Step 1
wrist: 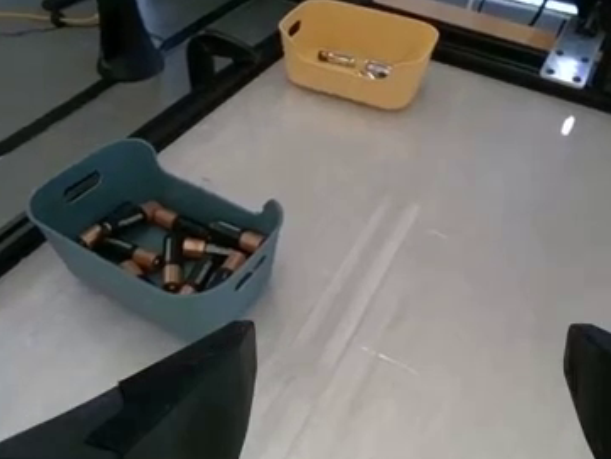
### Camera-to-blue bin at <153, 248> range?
The depth is 41.7 cm.

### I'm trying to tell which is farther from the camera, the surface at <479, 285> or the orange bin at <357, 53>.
The orange bin at <357, 53> is further.

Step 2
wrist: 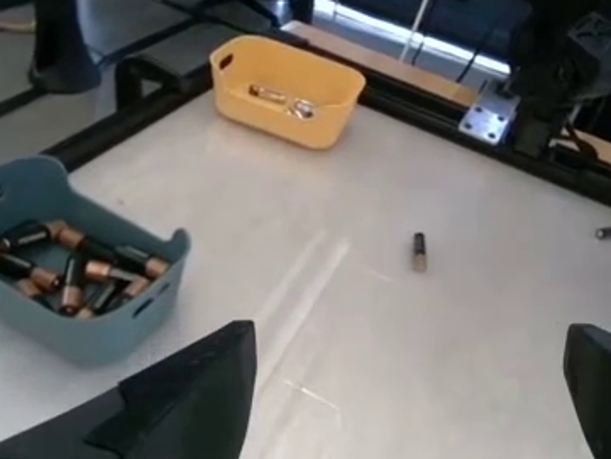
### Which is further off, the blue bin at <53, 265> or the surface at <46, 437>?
The more distant is the blue bin at <53, 265>.

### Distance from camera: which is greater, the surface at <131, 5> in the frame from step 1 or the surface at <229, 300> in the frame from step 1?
The surface at <131, 5> in the frame from step 1 sits farther back.

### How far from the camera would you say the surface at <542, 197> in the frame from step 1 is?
I'd estimate 48.6 cm.

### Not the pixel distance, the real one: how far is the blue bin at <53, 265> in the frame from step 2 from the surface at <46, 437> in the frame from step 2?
Around 38.1 cm.

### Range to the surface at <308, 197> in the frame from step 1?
Approximately 47.6 cm.

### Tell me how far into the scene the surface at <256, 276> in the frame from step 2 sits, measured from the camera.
Its depth is about 44.5 cm.

